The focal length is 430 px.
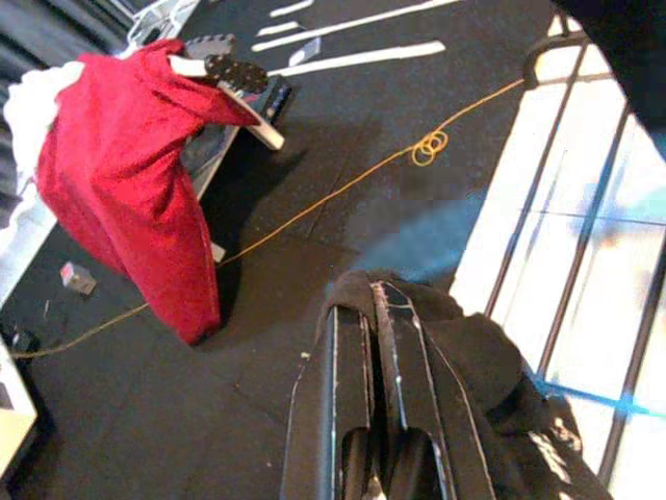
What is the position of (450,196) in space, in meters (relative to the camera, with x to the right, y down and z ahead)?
(0.273, -0.128, 1.005)

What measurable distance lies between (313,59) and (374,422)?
170.5 cm

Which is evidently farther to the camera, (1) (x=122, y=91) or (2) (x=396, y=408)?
(1) (x=122, y=91)

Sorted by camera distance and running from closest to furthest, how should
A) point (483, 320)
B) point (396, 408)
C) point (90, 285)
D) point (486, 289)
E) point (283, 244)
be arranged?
point (396, 408) < point (483, 320) < point (486, 289) < point (283, 244) < point (90, 285)

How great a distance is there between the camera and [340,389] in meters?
0.068

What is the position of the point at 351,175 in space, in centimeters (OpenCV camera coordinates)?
(4.6, -21.5, 121.8)

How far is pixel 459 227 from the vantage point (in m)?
0.958

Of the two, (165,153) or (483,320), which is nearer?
(483,320)

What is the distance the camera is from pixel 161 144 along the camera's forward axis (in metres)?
1.040

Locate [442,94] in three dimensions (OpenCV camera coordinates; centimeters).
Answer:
(29.5, -42.8, 115.5)

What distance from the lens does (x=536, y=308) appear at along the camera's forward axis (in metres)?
0.807

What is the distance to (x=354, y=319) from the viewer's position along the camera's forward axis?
84mm

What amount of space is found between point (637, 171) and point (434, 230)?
415mm

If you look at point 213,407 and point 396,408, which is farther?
point 213,407

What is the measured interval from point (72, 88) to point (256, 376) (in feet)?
3.411

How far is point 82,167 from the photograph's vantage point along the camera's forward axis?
3.604ft

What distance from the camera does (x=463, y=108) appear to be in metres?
1.091

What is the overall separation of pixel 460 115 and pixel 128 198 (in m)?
0.860

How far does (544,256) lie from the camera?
848 millimetres

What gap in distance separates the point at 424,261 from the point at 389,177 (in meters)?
0.280

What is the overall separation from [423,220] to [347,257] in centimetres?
21.7

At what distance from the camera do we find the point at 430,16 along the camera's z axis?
1.327m

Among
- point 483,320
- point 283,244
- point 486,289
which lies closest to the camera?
point 483,320
